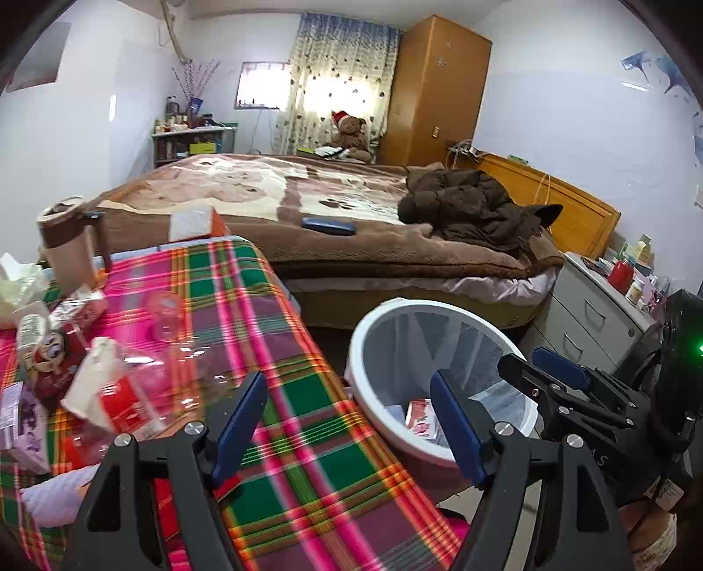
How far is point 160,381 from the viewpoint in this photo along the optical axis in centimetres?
19.9

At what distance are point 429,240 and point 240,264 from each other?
0.50 metres

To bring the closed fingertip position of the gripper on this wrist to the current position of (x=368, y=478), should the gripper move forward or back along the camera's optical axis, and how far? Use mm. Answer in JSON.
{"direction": "forward", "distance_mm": 43}

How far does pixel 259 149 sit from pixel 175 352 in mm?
2581

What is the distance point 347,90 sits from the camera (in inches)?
77.17

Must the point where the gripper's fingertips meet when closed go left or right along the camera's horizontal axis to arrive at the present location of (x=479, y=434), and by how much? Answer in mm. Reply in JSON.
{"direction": "right", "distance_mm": 41}

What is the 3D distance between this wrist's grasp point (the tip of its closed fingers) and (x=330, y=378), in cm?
12.4

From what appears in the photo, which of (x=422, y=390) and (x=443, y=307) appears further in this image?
(x=422, y=390)

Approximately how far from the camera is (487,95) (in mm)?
1436

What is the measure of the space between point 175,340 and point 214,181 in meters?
0.96

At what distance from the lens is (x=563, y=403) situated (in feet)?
0.35

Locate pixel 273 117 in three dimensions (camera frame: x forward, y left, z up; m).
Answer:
(2.048, 0.709, 1.761)

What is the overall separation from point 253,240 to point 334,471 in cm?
50.8

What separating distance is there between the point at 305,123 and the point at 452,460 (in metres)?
2.68

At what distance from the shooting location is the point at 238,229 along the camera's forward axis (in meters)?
0.58

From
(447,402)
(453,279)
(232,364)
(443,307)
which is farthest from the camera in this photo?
(453,279)

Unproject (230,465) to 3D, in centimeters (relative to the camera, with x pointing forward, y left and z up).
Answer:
(6.7, 3.7, -5.0)

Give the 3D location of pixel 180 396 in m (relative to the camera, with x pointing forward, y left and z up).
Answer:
(0.194, 0.146, -0.081)

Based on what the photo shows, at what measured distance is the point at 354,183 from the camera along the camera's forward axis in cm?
124.4

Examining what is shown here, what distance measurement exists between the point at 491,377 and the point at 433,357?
3.90 inches

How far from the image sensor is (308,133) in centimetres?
217.1

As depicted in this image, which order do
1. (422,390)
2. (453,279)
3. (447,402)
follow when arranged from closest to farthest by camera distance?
(447,402) → (422,390) → (453,279)

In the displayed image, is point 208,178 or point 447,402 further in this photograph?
point 208,178

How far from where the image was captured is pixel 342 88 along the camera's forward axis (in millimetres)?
1940

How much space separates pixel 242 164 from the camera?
1285 mm

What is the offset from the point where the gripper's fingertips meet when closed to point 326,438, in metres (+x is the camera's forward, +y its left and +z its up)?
(0.068, 0.017, -0.072)

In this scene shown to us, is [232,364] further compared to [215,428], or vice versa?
[232,364]
